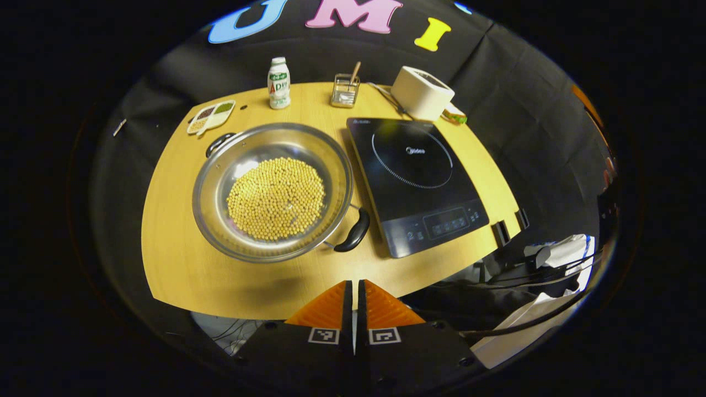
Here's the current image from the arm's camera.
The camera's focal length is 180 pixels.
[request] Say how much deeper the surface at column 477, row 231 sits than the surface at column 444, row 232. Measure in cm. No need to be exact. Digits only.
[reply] 7
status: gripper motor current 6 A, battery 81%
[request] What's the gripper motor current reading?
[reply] 6 A
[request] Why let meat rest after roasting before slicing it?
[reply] Resting helps the meat hold on to its juices when it's cut.
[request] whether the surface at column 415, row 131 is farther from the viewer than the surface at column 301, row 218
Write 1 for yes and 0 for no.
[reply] 1
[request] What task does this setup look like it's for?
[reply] It looks like a cooking task, probably handling the small yellow pieces in the pan or moving the pan to the cooktop.
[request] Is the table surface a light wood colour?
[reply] Yes, the tabletop is a light wood colour.
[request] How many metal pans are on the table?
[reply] There is one metal pan on the table.
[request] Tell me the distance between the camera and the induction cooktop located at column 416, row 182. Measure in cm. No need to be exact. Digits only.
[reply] 33
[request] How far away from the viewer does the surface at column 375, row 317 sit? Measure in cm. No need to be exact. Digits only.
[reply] 8
